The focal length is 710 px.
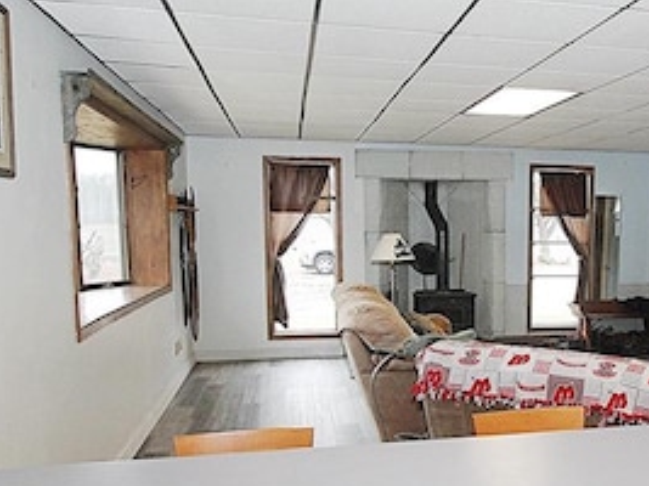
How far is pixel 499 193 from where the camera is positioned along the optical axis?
779cm

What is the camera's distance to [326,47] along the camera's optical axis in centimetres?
358

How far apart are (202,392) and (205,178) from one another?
7.60ft

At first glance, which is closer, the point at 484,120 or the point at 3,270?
the point at 3,270

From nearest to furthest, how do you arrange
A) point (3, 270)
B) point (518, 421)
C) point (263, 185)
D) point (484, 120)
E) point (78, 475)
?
point (78, 475) < point (518, 421) < point (3, 270) < point (484, 120) < point (263, 185)

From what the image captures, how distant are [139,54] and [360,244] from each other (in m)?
4.04

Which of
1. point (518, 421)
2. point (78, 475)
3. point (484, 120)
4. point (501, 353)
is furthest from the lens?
point (484, 120)

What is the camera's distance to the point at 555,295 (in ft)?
27.0

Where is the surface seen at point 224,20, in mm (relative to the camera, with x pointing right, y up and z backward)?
(-377, 906, -3226)

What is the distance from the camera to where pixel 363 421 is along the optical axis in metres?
5.16

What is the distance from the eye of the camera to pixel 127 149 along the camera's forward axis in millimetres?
5852

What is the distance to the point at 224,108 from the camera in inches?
222

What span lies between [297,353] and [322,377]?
1.06m

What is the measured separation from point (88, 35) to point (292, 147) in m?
4.03

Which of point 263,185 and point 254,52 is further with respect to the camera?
point 263,185

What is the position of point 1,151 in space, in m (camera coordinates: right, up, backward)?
(-1.12, 0.31, -2.91)

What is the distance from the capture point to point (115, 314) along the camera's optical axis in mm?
4423

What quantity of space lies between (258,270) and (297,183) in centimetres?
100

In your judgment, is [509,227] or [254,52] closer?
[254,52]

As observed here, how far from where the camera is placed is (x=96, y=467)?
5.49 feet

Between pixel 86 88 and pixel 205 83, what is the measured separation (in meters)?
1.06

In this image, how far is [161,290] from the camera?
18.8ft

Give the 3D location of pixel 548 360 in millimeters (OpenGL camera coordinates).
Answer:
(1145, -602, -3482)
